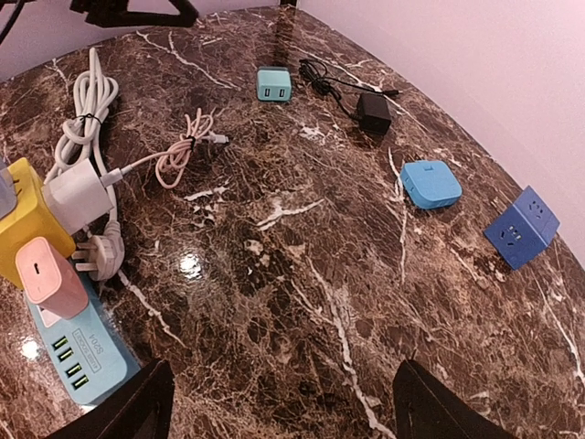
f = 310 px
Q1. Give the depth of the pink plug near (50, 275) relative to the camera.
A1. 14.7 cm

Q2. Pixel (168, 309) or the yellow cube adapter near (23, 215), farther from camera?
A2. pixel (168, 309)

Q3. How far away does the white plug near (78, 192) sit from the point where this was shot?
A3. 17.9 cm

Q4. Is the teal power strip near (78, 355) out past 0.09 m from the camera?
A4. yes

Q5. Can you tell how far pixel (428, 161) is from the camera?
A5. 33.0 cm

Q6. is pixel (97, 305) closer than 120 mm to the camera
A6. no

